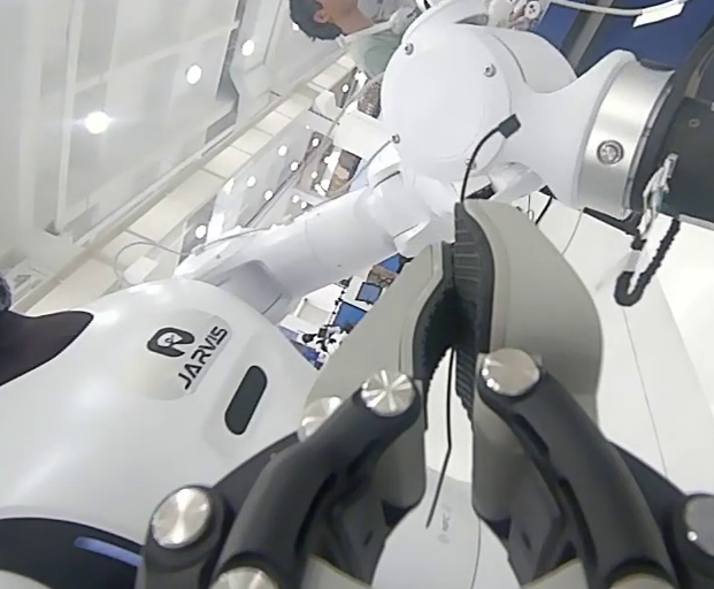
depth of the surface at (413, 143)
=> approximately 29.0 cm
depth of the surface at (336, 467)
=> approximately 8.0 cm
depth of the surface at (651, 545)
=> approximately 6.3 cm
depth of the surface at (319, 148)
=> approximately 643.9 cm
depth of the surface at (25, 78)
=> approximately 418.8 cm
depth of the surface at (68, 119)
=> approximately 470.3 cm
